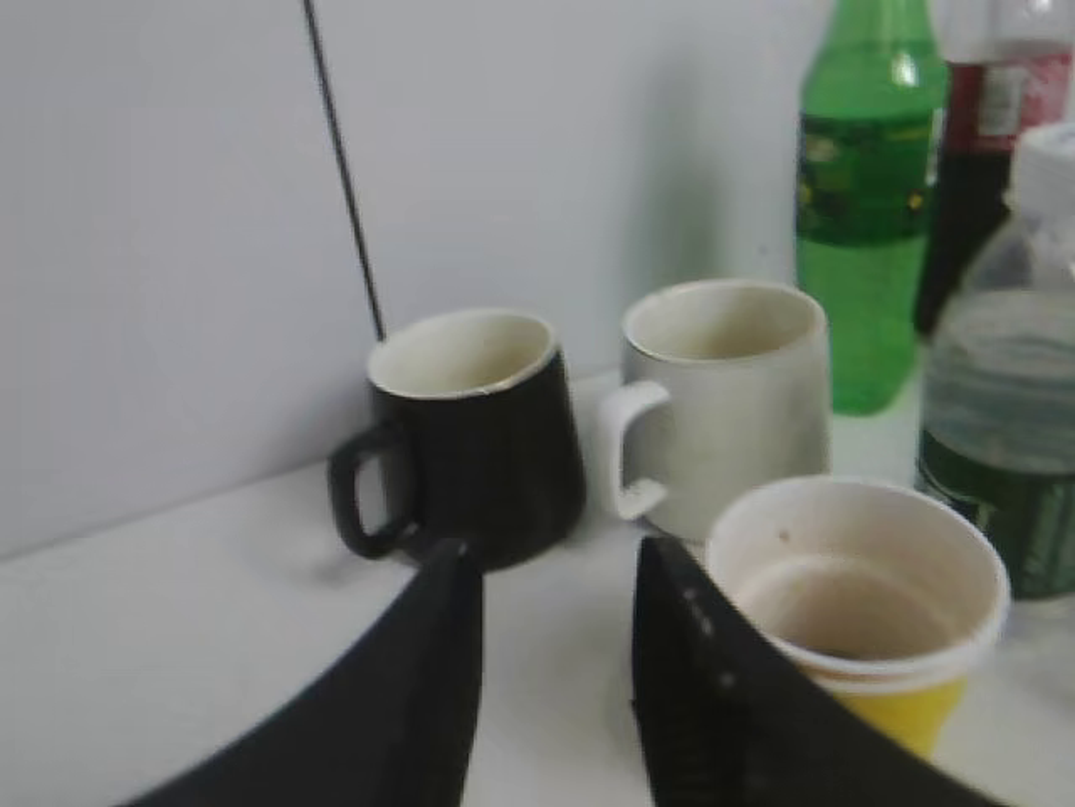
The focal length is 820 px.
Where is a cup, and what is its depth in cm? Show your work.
Pixel: (472, 437)
Edge pixels: (328, 467), (572, 422)
Size in pixels = √((572 - 328)² + (467 - 422)²) = 248 px
Physical size ≈ 10.3 cm
Distance = focal length × physical size / size in pixels = 820 × 10.3 / 248 = 34.1 cm
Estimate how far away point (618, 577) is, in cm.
33.5
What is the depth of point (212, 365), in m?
0.41
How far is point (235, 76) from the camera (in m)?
0.36
